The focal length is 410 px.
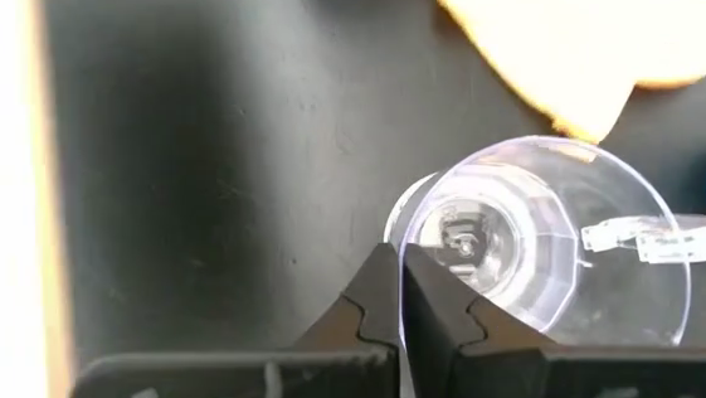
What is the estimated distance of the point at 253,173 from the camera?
269 mm

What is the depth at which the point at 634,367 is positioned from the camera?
0.035m

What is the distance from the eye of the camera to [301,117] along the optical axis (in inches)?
10.73

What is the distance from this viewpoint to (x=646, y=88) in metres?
0.252

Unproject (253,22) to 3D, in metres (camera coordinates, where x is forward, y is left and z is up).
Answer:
(0.290, 0.071, 0.127)

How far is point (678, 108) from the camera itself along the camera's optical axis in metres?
0.247

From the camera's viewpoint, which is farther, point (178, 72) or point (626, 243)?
point (178, 72)

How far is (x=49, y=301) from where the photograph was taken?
0.268 m

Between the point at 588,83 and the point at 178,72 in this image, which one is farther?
the point at 178,72

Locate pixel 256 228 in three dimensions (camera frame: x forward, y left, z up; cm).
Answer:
(26.2, 6.2, -1.9)

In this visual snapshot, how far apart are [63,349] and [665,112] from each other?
40.9 cm

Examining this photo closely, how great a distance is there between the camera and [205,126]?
0.915 feet

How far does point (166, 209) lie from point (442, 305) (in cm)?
24.4

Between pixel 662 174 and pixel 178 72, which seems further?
pixel 178 72

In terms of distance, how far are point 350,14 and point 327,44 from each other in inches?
1.08

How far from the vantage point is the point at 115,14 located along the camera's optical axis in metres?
0.303

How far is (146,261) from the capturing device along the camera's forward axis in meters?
0.266

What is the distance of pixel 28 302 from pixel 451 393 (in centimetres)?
31.1

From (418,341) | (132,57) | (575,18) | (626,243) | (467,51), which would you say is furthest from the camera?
(132,57)

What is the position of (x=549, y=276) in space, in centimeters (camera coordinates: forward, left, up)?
(14.4, -7.0, -2.8)

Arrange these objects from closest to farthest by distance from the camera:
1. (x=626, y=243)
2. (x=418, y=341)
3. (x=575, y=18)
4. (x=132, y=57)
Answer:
(x=418, y=341) < (x=626, y=243) < (x=575, y=18) < (x=132, y=57)

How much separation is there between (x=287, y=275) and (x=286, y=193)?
52 millimetres

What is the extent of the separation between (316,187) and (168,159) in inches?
4.13
